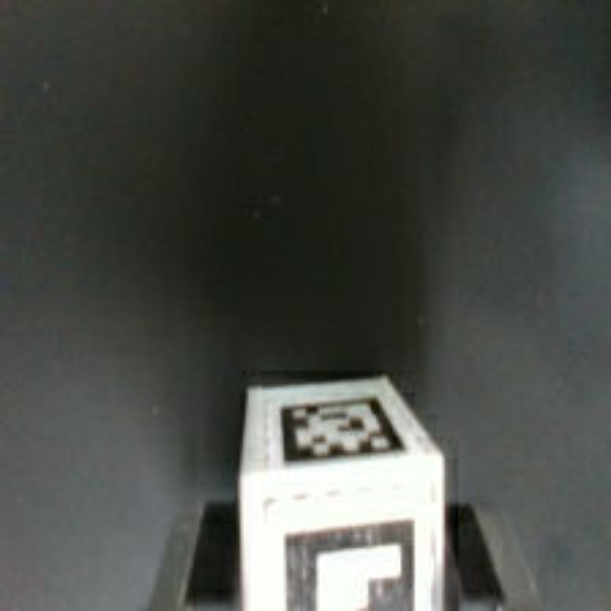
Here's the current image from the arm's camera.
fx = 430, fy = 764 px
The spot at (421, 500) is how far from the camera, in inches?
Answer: 2.6
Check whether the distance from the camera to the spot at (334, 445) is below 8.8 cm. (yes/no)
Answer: yes
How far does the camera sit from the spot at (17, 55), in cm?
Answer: 8.0
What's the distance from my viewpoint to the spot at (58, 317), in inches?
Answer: 3.3
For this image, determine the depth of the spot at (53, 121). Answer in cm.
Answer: 8.1
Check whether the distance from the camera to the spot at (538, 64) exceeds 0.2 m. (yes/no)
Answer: no
